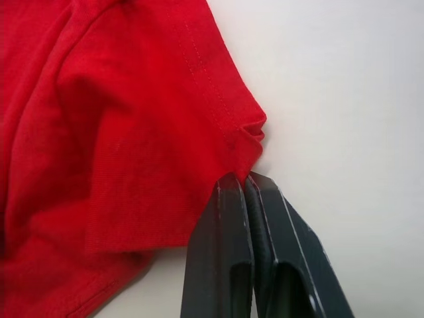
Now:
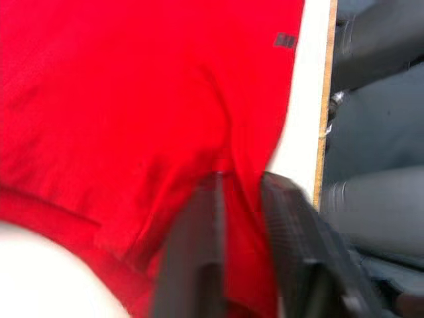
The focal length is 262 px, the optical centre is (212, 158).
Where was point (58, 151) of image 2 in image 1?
out of view
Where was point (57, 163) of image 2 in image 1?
out of view
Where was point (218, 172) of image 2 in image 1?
moved
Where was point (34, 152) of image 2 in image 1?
out of view
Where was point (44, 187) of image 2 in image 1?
out of view
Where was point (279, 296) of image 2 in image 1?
on the gripper
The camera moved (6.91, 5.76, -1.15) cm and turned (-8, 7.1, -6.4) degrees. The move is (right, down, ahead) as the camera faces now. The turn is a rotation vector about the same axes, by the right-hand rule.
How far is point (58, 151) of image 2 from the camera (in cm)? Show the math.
Same point in image 1: out of view, so can't triangulate
Estimated depth: about 9.0 cm
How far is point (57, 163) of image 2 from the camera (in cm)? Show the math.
Same point in image 1: out of view, so can't triangulate
Estimated depth: about 8.9 cm
